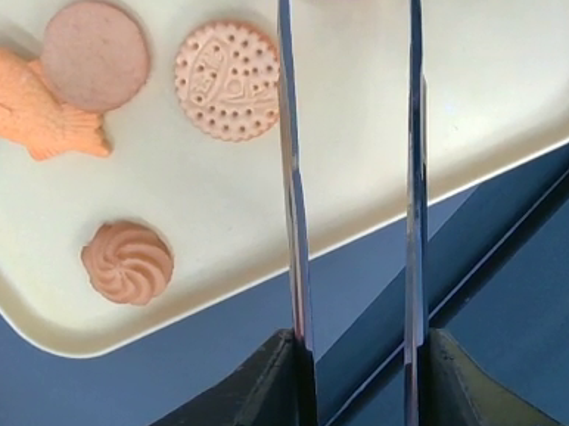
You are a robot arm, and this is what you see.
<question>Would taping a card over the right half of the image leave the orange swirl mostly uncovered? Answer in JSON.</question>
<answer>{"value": "yes"}</answer>
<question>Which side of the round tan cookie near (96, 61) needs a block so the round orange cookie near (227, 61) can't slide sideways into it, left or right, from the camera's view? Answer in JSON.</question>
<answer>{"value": "right"}</answer>
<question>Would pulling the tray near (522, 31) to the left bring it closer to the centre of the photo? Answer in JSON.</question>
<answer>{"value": "yes"}</answer>
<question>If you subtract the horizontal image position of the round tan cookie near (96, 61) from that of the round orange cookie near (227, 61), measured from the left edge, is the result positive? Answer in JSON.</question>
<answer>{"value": "yes"}</answer>
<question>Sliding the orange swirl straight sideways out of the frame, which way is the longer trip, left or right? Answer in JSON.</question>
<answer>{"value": "right"}</answer>
